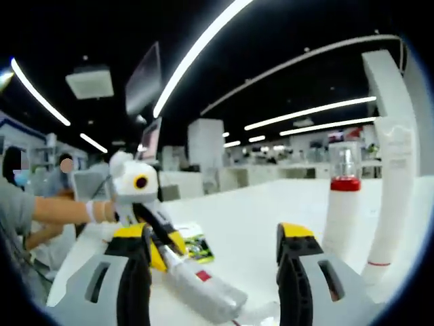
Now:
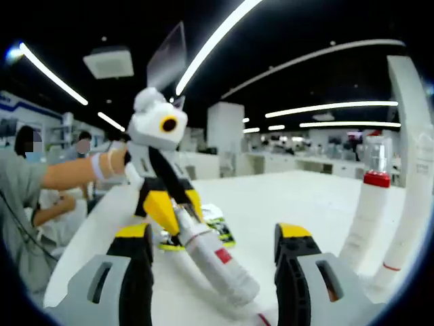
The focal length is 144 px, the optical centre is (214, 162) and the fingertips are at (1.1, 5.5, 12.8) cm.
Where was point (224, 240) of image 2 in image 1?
[203, 255]
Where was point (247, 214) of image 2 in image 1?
[227, 229]
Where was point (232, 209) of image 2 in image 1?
[213, 226]
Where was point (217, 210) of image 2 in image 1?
[196, 227]
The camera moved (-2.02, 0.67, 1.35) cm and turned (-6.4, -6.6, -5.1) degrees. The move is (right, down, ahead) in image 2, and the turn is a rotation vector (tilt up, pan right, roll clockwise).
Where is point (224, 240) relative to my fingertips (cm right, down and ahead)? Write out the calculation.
Same point in image 1: (203, 255)
Lens distortion: too large to triangulate
Estimated depth: about 20.6 cm
Right of the camera: about 1.5 cm
Down from the camera: about 12.3 cm
Offset = (right, down, depth) - fingertips = (1.5, 12.3, 20.6) - (1.1, 5.5, 12.8) = (0.4, 6.8, 7.8) cm
Between the fingers? no
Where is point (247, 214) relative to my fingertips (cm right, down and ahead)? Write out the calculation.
Same point in image 1: (227, 229)
Lens distortion: small
With the camera's turn undone = (227, 229) rotated by (6.4, 6.6, 5.1) degrees = (238, 213)
Shift in x = 238 - 247 = -9 px, too small to triangulate
Estimated depth: about 30.7 cm
Right of the camera: about 7.5 cm
Down from the camera: about 11.7 cm
Offset = (right, down, depth) - fingertips = (7.5, 11.7, 30.7) - (1.1, 5.5, 12.8) = (6.4, 6.2, 17.9) cm
Between the fingers? no
